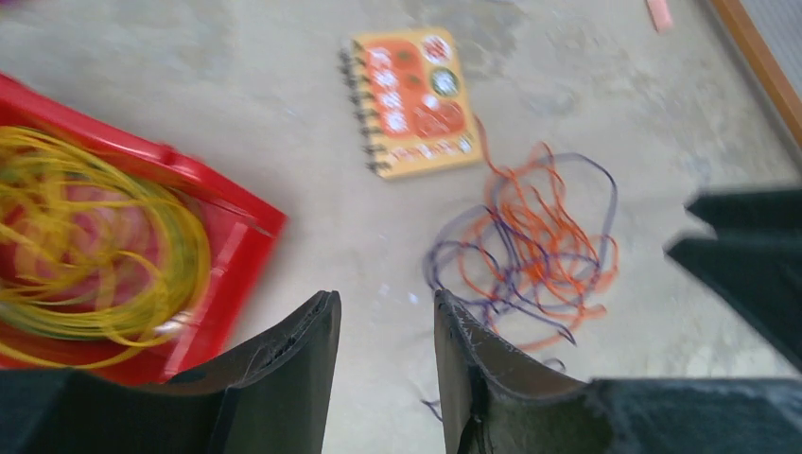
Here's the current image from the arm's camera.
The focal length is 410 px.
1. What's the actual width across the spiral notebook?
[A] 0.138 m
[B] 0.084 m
[B]
